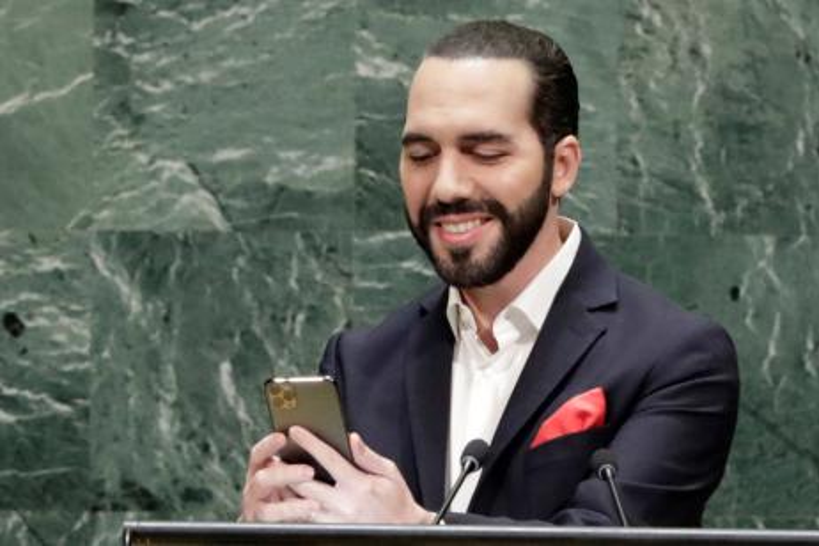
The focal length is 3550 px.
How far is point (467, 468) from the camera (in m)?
4.863
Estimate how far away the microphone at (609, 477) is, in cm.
492.6
